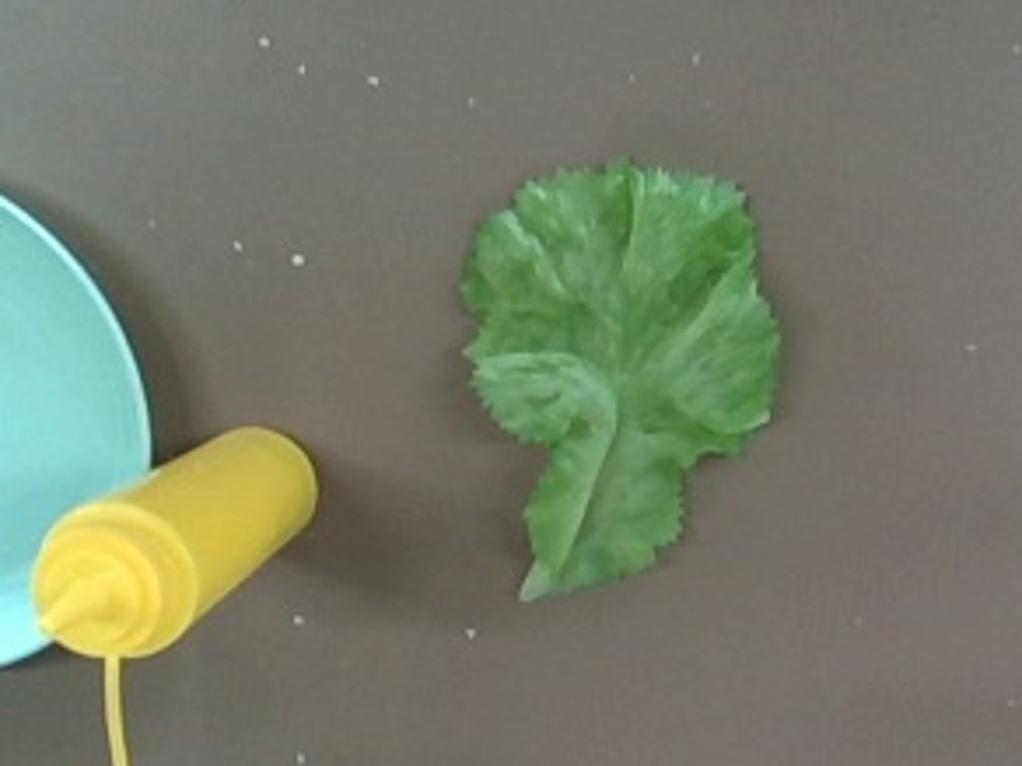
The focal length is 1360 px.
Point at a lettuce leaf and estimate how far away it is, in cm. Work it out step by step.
Position in the image: (628, 337)
Endpoints: (583, 170), (669, 542)
Apparent span = √((669 − 583)² + (542 − 170)²) = 382 px
True span ≈ 14.2 cm
Distance = focal length × true span ÷ apparent span = 1360 × 14.2 ÷ 382 = 50.6 cm
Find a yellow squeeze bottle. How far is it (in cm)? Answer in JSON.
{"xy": [138, 561], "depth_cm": 37.9}
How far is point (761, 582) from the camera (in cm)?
53.4
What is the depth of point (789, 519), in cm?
52.7
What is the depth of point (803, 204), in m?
0.494
